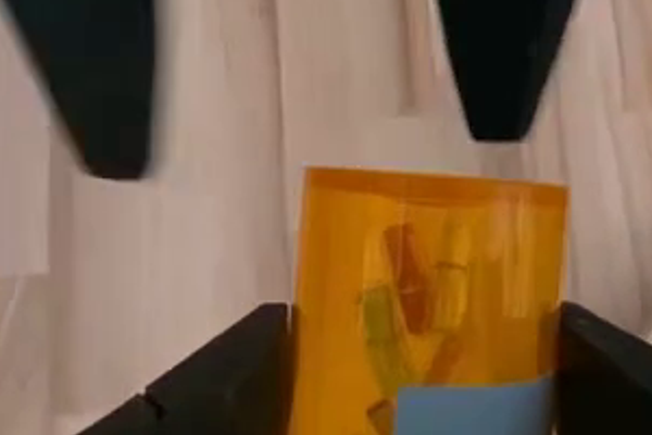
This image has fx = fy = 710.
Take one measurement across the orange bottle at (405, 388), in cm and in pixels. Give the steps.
Actual size ≈ 3.5 cm
Opposite edges: (294, 380), (554, 399)
Size in the image = √((554 − 294)² + (399 − 380)²) = 261 px
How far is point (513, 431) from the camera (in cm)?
8.8
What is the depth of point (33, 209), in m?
0.408
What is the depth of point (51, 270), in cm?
40.2
